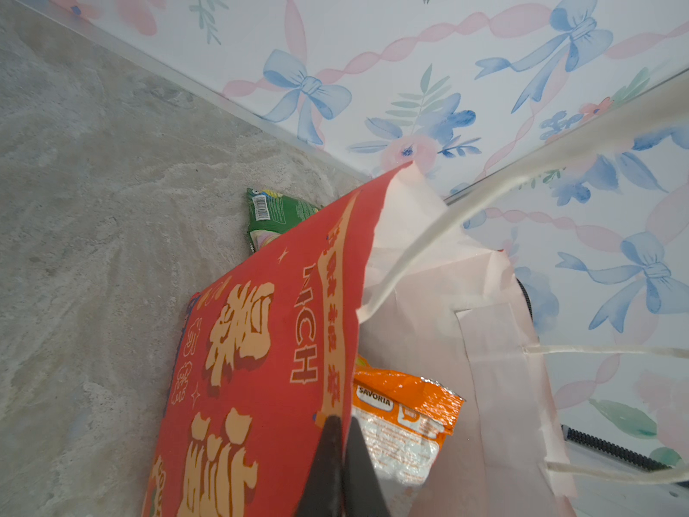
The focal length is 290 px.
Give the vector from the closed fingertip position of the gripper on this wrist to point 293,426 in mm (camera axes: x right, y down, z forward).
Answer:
(-15, -5, -5)

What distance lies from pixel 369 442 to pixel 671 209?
706mm

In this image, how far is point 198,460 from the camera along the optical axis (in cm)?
13.9

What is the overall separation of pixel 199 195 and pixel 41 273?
15.8 centimetres

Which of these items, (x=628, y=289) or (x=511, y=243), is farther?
(x=511, y=243)

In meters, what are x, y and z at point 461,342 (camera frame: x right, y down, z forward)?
(0.092, 0.062, 0.226)

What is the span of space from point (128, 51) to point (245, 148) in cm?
15.8

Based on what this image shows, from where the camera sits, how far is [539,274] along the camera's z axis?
2.132 ft

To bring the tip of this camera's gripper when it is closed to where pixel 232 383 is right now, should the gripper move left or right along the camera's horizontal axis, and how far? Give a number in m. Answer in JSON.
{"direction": "left", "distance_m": 0.051}

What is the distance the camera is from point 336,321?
0.289 feet

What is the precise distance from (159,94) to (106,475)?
368 millimetres

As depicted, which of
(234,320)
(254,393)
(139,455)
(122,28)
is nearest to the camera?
(254,393)

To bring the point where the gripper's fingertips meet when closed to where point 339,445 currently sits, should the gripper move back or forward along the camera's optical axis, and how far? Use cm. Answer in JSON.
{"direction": "back", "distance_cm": 1.7}

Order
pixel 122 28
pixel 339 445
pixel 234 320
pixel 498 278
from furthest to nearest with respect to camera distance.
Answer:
pixel 122 28, pixel 498 278, pixel 234 320, pixel 339 445

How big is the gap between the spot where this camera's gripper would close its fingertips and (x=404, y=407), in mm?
81

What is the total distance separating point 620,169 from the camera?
581 millimetres

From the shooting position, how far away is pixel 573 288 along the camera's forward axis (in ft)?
1.973

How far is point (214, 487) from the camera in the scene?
11.7 cm

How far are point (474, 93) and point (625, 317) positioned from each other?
480mm

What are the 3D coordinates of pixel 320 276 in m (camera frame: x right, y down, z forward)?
(-0.009, 0.006, 0.104)

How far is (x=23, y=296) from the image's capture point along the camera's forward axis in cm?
22.1

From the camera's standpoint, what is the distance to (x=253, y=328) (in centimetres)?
13.3

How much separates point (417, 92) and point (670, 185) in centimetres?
49.1

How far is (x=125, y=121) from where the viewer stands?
0.316m

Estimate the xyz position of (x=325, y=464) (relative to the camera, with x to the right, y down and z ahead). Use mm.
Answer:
(-5, 47, 70)

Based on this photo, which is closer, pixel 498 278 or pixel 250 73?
pixel 498 278

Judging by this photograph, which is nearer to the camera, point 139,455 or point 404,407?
point 404,407
